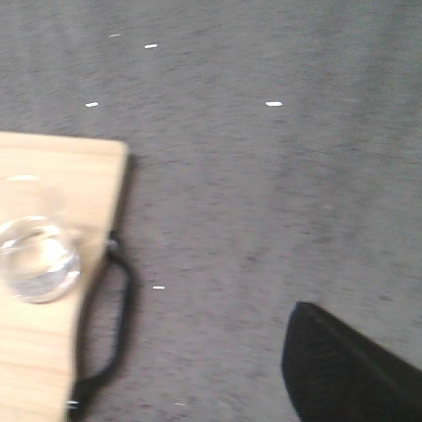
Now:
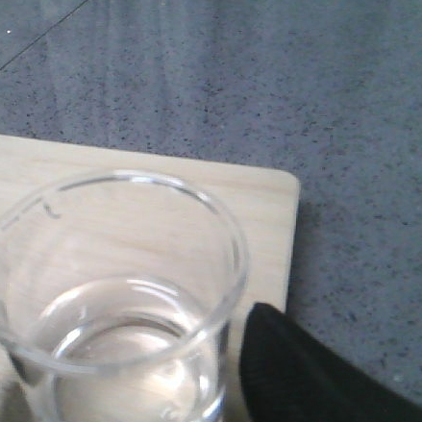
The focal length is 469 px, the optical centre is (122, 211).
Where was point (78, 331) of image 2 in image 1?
[12, 239]
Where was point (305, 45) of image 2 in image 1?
[150, 29]
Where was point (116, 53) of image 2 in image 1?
[17, 41]
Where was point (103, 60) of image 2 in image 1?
[7, 49]
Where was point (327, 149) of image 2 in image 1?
[151, 118]
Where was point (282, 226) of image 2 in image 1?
[112, 175]
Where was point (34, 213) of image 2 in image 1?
out of view
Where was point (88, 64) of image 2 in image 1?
out of view
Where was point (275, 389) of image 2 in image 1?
on the gripper
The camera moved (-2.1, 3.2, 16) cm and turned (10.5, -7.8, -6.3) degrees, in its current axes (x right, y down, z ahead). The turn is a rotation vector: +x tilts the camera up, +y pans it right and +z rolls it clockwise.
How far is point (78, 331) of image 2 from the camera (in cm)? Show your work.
In image 1: (12, 239)
Lens distortion: small
Corrected for the turn = (12, 239) rotated by (-10.5, 7.8, 6.3) degrees = (69, 317)
Disparity in y = 317 − 331 = -14 px
Pixels from centre = 317 − 211 = 106 px
Depth = (focal length × move down − pixels from centre × move ahead) / disparity = (469 × 3.2 − 106 × 16) / (-14) = (1500.8 − 1696) / (-14) = -195.2 / (-14) = 13.9 cm
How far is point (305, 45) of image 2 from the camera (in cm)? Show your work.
In image 1: (150, 29)
Lens distortion: small
Corrected for the turn = (150, 29) rotated by (-10.5, 7.8, 6.3) degrees = (227, 127)
Disparity in y = 127 − 45 = 82 px
Pixels from centre = 127 − 211 = -84 px
Depth = (focal length × move down − pixels from centre × move ahead) / disparity = (469 × 3.2 − (-84) × 16) / 82 = (1500.8 − (-1344)) / 82 = 2844.8 / 82 = 34.7 cm
